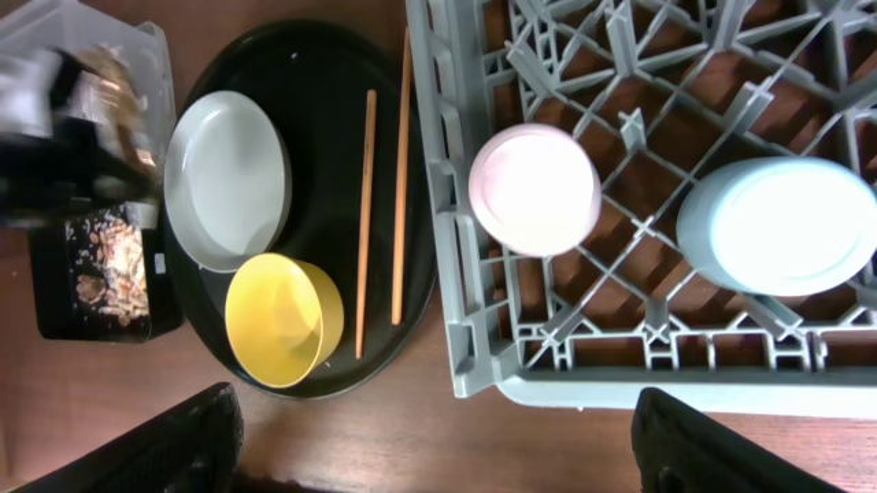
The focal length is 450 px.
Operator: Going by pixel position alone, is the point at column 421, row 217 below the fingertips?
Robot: no
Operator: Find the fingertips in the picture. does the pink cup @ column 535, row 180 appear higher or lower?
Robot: higher
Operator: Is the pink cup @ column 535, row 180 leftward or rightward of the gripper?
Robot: right
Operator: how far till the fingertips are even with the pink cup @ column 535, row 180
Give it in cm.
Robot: 12.8 centimetres
